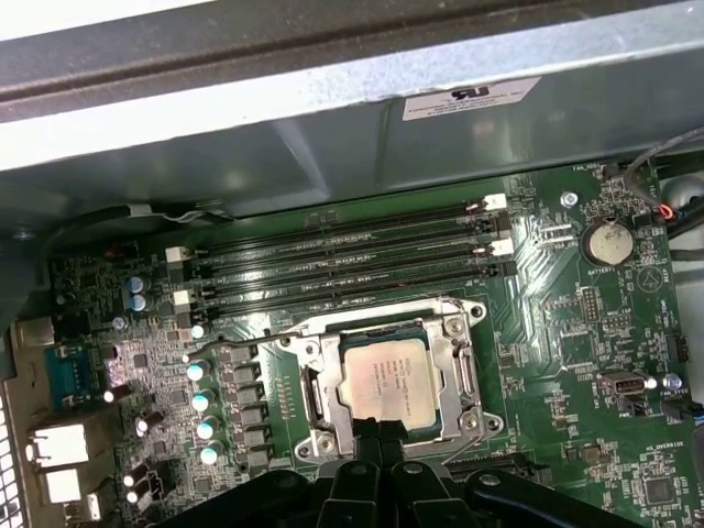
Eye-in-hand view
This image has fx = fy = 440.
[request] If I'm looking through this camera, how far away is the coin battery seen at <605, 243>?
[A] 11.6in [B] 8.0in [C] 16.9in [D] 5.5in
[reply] B
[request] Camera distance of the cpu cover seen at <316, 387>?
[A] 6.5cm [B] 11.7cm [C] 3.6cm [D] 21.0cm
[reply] D
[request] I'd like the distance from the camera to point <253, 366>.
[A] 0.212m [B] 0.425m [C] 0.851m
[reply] A
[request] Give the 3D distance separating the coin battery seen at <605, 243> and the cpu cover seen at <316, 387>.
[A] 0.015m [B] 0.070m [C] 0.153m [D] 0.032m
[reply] C
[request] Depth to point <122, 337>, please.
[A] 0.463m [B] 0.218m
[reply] B
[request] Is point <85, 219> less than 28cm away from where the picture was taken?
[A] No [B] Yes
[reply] B
